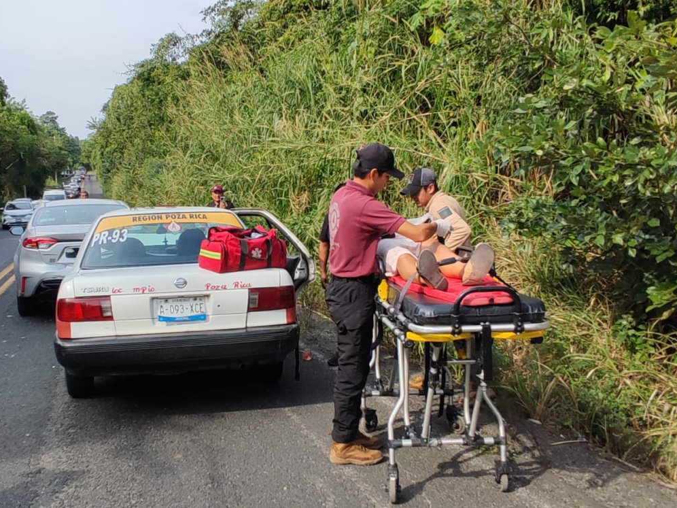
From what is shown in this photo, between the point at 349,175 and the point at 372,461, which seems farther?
the point at 349,175

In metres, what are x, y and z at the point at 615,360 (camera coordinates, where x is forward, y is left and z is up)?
(4.85, -2.17, -0.84)

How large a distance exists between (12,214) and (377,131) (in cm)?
3174

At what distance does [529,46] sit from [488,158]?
1.29 meters

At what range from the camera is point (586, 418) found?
14.3ft

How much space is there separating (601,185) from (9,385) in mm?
5262

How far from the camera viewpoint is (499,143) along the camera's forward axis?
502 cm

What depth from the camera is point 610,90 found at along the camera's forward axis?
182 inches

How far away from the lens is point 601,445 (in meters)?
4.28

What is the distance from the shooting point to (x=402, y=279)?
388 centimetres

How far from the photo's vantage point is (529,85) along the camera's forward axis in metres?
6.61

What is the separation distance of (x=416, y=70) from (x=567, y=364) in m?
5.00

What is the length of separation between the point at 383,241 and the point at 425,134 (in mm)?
3719

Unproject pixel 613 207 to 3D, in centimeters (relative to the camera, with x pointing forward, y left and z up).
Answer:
(469, -208, 35)

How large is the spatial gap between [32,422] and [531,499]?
11.8 ft

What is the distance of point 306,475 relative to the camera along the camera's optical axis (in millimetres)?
3795

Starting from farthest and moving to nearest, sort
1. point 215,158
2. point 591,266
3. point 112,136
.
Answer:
point 112,136 > point 215,158 > point 591,266

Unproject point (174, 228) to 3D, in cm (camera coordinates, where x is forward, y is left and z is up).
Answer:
(558, 148, 23)

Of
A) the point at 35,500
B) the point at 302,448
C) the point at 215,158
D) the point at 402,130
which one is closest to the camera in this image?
the point at 35,500

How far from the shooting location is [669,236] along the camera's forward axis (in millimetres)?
4409

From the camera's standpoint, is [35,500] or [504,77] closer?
[35,500]

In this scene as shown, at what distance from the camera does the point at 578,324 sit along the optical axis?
527 cm
